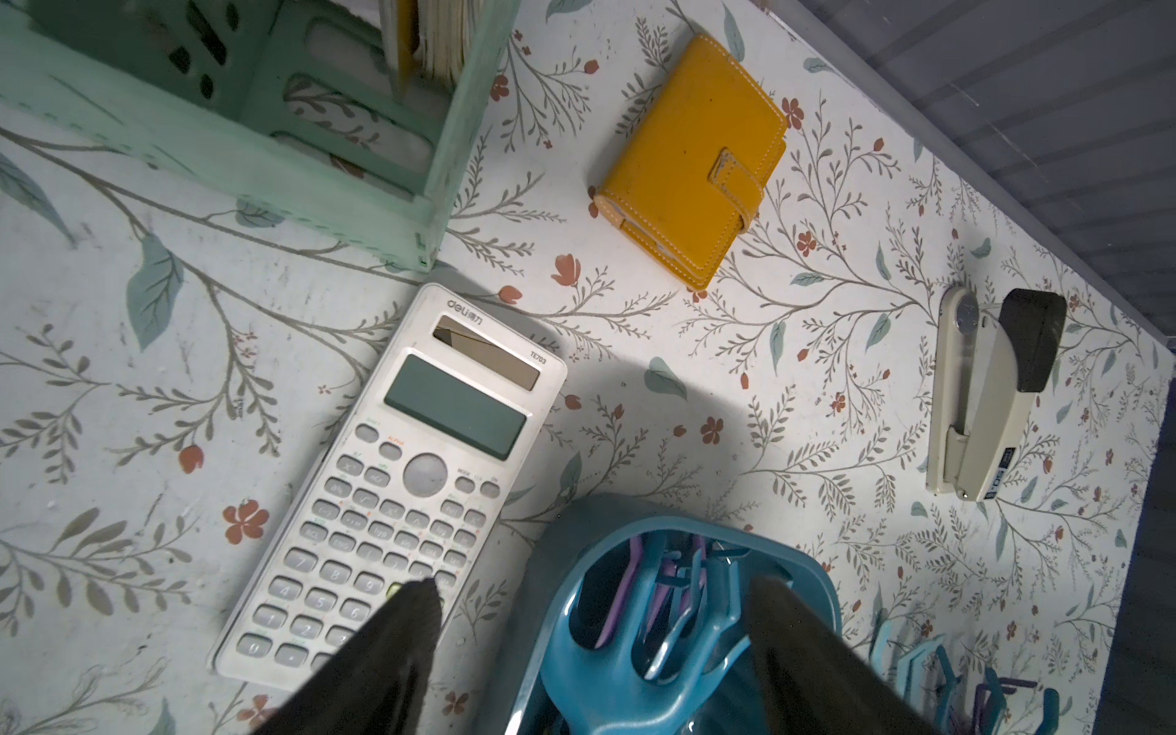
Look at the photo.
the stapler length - 13 cm.
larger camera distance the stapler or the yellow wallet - The stapler.
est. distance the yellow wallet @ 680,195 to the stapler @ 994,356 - 26 cm.
